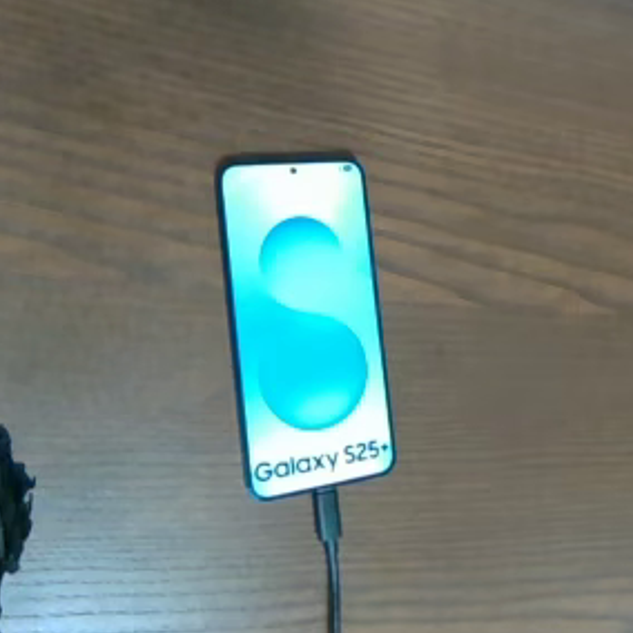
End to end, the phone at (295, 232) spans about 15.9 cm.
